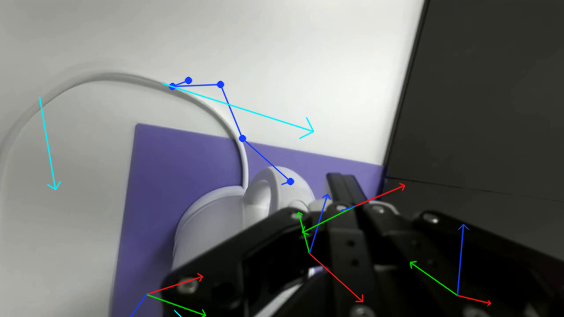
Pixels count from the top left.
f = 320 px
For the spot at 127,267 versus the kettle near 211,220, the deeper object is the spot at 127,267.
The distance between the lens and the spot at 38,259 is 34.1cm.
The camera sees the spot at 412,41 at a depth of 37.8cm.
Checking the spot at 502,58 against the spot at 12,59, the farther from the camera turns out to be the spot at 502,58.
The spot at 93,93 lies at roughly 31.8cm from the camera.
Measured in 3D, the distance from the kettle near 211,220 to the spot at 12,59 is 23.4cm.
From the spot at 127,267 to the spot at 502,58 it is 51.4cm.
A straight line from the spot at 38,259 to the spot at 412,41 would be 47.7cm long.
